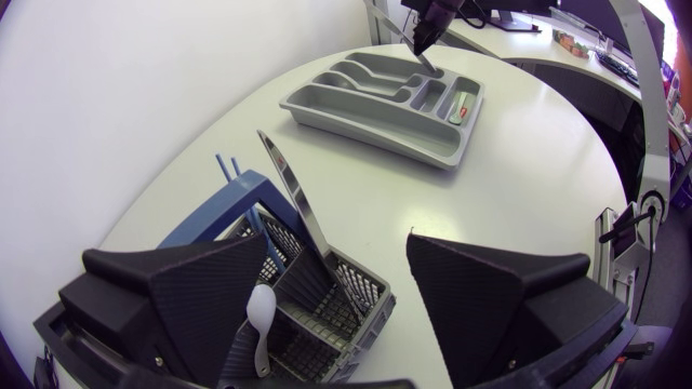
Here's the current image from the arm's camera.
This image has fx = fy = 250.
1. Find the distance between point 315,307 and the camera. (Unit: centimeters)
around 23.9 cm
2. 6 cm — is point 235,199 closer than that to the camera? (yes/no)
no
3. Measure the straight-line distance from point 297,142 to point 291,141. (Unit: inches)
around 0.6 in
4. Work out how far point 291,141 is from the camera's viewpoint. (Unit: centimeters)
around 47.9 cm
